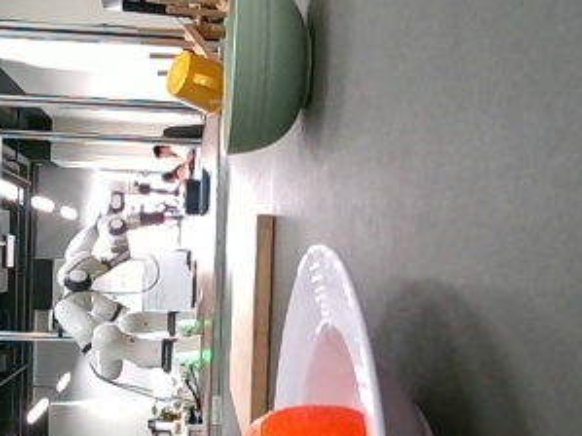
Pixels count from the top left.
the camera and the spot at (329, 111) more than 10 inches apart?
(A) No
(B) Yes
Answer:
(B)
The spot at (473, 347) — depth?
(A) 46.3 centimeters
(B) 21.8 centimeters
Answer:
(B)
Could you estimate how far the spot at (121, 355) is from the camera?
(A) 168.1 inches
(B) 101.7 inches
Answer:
(B)
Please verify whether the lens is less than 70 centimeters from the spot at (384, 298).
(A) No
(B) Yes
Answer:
(B)
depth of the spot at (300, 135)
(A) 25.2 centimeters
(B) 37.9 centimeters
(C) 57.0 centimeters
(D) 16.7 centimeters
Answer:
(C)
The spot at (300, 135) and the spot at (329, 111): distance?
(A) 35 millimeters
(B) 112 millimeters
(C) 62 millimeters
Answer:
(B)
